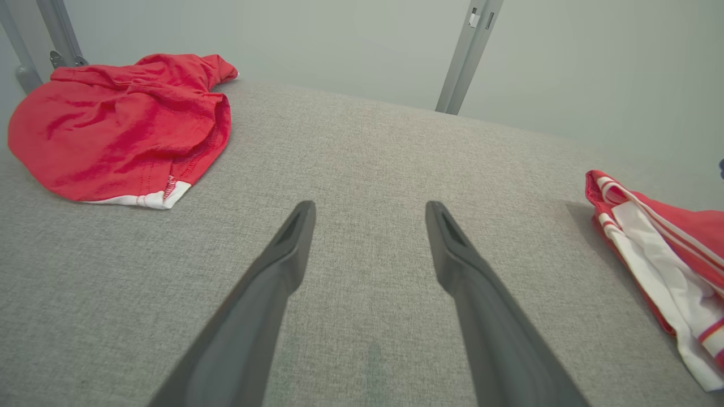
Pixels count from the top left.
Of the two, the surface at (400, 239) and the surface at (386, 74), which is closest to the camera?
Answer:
the surface at (400, 239)
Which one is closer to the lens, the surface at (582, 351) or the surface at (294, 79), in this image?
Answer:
the surface at (582, 351)
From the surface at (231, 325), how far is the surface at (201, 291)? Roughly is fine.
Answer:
around 124 mm
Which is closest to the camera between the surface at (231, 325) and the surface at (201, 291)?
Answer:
the surface at (231, 325)
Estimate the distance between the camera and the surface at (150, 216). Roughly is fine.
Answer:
around 193 mm
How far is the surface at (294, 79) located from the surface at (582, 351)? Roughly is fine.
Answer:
around 750 mm
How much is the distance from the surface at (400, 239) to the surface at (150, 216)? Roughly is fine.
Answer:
around 182 mm
